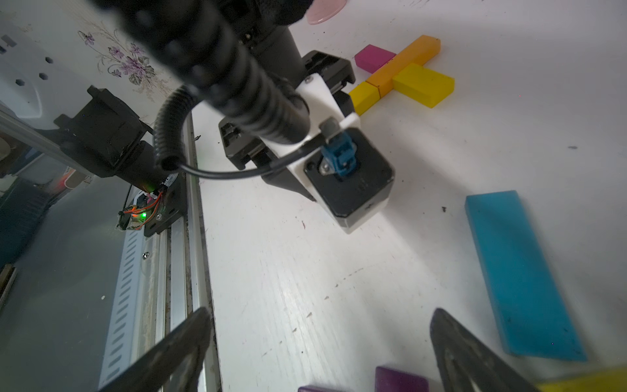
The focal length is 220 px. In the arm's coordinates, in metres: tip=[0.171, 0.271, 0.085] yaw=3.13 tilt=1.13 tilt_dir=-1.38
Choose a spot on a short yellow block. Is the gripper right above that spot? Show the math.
Short yellow block: at (365, 97)
Going straight down, the gripper lands at: (360, 338)
Error right in the image ~ 0.035 m
Error up in the image ~ 0.228 m
Image right, in the arm's axes = (cos(yaw), sin(yaw)) = (cos(3.13), sin(3.13)) = (-1.000, 0.012)
Image up, in the arm's axes = (-sin(yaw), cos(yaw)) = (-0.012, -1.000)
Move = error right * image right + error up * image up = 0.035 * (-1.000, 0.012) + 0.228 * (-0.012, -1.000) = (-0.038, -0.228) m
Goal = tip + move = (0.171, 0.271) + (-0.038, -0.228) = (0.133, 0.043) m
Length of the move = sqrt((-0.038)**2 + (-0.228)**2) = 0.231 m
Lined up (within 0.02 m)? 0.231 >= 0.02, so no
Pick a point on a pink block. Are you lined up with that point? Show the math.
Pink block: at (374, 57)
Going straight down, the gripper lands at: (360, 338)
Error right in the image ~ 0.058 m
Error up in the image ~ 0.302 m
Image right, in the arm's axes = (cos(yaw), sin(yaw)) = (cos(3.13), sin(3.13)) = (-1.000, 0.012)
Image up, in the arm's axes = (-sin(yaw), cos(yaw)) = (-0.012, -1.000)
Move = error right * image right + error up * image up = 0.058 * (-1.000, 0.012) + 0.302 * (-0.012, -1.000) = (-0.062, -0.301) m
Goal = tip + move = (0.171, 0.271) + (-0.062, -0.301) = (0.109, -0.030) m
Length of the move = sqrt((-0.062)**2 + (-0.301)**2) = 0.307 m
Lined up (within 0.02 m)? 0.307 >= 0.02, so no
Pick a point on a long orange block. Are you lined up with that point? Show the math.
Long orange block: at (403, 61)
Going straight down, the gripper lands at: (360, 338)
Error right in the image ~ 0.088 m
Error up in the image ~ 0.265 m
Image right, in the arm's axes = (cos(yaw), sin(yaw)) = (cos(3.13), sin(3.13)) = (-1.000, 0.012)
Image up, in the arm's axes = (-sin(yaw), cos(yaw)) = (-0.012, -1.000)
Move = error right * image right + error up * image up = 0.088 * (-1.000, 0.012) + 0.265 * (-0.012, -1.000) = (-0.091, -0.264) m
Goal = tip + move = (0.171, 0.271) + (-0.091, -0.264) = (0.080, 0.007) m
Length of the move = sqrt((-0.091)**2 + (-0.264)**2) = 0.279 m
Lined up (within 0.02 m)? 0.279 >= 0.02, so no
